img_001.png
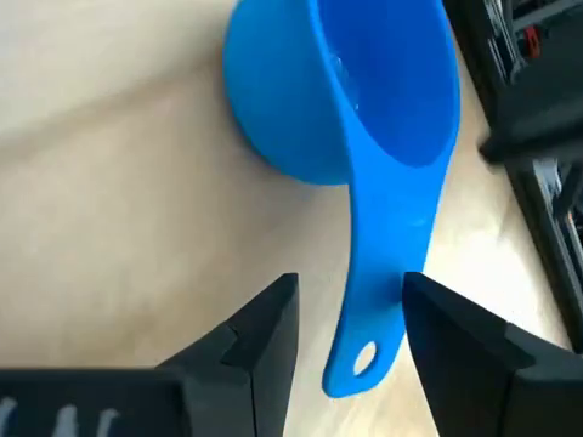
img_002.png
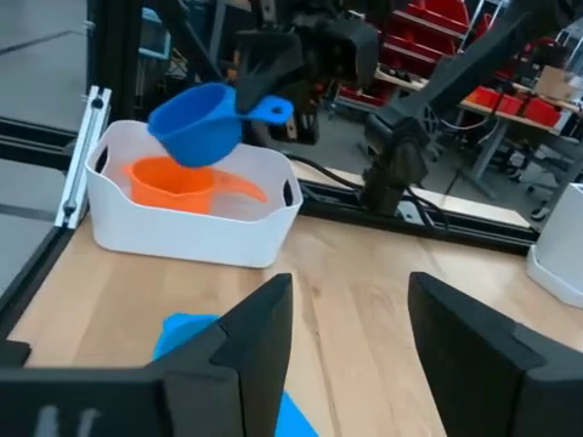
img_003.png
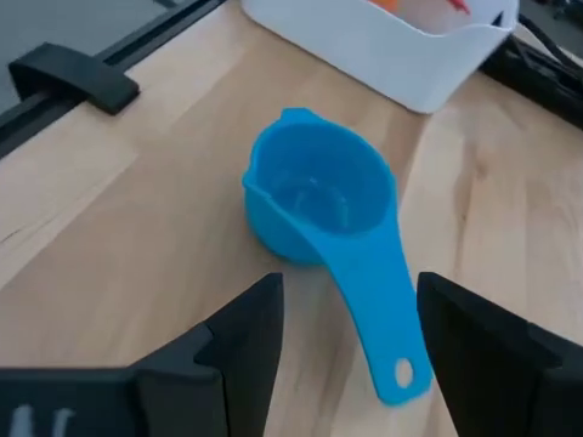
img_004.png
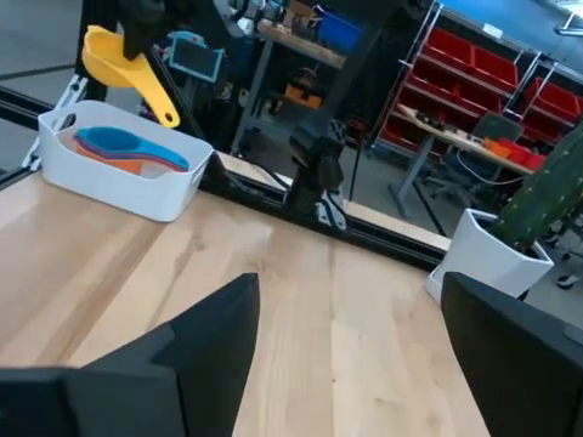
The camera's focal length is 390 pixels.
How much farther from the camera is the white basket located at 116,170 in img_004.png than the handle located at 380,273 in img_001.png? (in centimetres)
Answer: 36.3
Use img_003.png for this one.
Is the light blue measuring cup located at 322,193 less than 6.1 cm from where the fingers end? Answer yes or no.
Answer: no
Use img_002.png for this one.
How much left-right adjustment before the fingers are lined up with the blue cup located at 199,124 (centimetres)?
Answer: 9.8 left
